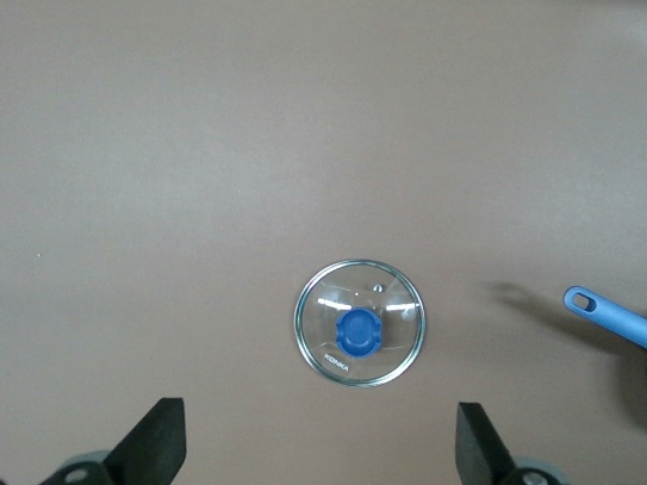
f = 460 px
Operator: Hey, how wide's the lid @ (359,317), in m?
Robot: 0.172 metres
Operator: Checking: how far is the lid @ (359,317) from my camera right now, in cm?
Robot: 56.4 centimetres
